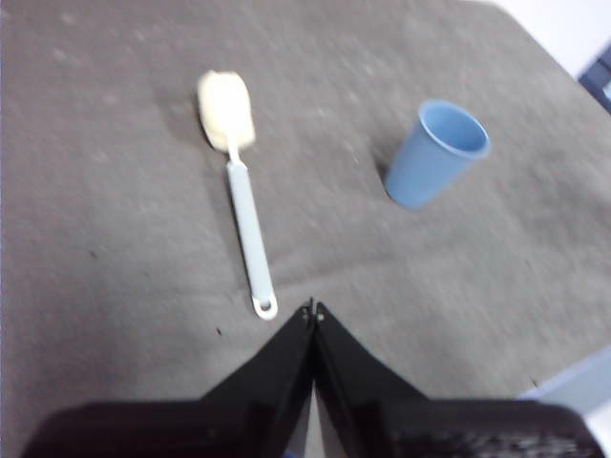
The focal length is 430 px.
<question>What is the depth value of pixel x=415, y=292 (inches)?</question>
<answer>18</answer>
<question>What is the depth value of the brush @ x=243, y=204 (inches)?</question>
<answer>16</answer>
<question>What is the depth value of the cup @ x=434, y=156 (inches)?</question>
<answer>17</answer>
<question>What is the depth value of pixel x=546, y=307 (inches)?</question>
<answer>20</answer>
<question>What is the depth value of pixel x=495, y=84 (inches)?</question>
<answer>32</answer>
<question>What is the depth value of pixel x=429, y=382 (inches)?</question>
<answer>16</answer>
